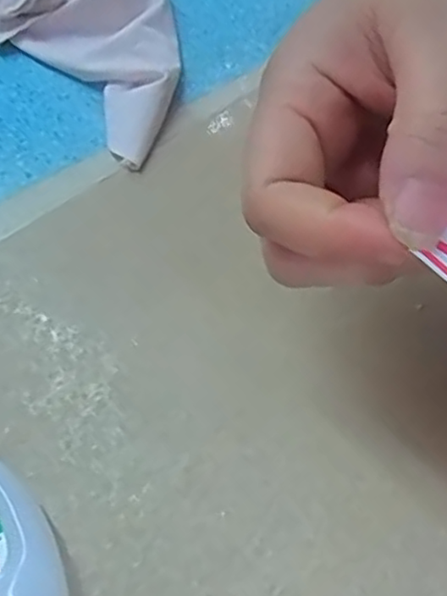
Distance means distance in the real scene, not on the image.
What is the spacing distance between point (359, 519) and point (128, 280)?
0.414ft

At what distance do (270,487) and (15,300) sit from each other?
123 mm

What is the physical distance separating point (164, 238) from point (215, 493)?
0.11 meters

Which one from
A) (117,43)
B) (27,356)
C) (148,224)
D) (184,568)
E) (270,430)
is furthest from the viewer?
(117,43)

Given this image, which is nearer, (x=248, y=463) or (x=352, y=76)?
(x=352, y=76)

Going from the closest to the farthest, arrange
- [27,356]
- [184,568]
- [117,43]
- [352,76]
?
[352,76] < [184,568] < [27,356] < [117,43]

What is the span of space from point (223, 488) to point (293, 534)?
0.03 m

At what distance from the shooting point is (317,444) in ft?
0.72

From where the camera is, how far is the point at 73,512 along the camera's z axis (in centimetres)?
21.5

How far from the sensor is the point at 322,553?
20.2cm

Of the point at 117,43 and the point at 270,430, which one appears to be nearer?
the point at 270,430

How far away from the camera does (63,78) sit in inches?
13.24

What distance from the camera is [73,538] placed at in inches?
8.30

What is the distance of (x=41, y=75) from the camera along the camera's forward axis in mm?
341

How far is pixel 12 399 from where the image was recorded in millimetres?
241

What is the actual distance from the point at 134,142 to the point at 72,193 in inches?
1.42

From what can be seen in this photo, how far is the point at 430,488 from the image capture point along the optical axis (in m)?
0.21

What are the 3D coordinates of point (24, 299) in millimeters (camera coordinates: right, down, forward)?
(-75, 0, 263)

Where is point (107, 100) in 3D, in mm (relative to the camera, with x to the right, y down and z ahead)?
(-54, -96, 323)

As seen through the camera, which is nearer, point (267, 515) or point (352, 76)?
point (352, 76)

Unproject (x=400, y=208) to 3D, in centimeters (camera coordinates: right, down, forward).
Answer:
(4.2, -2.1, 14.8)

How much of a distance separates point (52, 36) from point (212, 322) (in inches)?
7.56

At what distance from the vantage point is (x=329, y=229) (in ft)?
0.52
